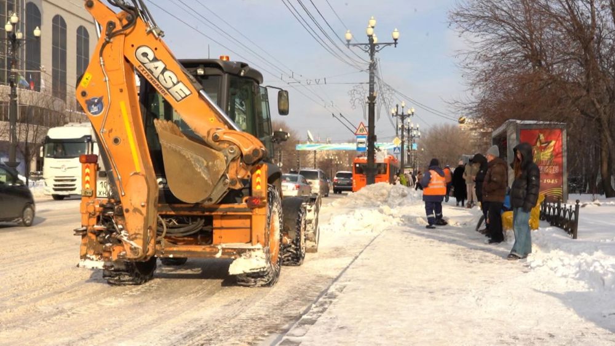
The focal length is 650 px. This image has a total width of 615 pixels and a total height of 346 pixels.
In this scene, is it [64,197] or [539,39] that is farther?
[64,197]

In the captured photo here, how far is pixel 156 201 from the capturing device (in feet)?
23.7

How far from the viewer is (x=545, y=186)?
1867 centimetres

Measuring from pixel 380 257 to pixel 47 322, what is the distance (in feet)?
18.0

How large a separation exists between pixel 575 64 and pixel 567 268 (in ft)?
51.9

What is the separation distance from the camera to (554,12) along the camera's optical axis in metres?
22.3

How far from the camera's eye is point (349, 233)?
48.3ft

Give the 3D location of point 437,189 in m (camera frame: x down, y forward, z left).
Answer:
(0.40, 15.14, -3.04)

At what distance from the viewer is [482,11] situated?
24.6 meters

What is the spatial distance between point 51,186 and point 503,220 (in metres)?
22.5

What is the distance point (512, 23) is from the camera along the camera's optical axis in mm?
23953

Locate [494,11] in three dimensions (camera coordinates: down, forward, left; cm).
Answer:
(-608, 2438, -705)

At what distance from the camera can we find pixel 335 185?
1965 inches

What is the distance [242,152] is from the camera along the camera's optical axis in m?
7.06

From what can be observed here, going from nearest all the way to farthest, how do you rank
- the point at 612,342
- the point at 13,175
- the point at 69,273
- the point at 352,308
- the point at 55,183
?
the point at 612,342 → the point at 352,308 → the point at 69,273 → the point at 13,175 → the point at 55,183

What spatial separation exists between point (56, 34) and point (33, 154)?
29186mm

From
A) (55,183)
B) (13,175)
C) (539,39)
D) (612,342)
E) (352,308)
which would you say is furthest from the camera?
(55,183)

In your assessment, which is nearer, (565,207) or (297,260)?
(297,260)

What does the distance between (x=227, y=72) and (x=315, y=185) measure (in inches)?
1160

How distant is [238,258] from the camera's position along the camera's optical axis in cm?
743

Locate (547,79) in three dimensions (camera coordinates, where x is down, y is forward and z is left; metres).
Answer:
(-3.20, 22.22, -8.24)

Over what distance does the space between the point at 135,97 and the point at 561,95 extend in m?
18.5

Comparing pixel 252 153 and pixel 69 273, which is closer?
pixel 252 153
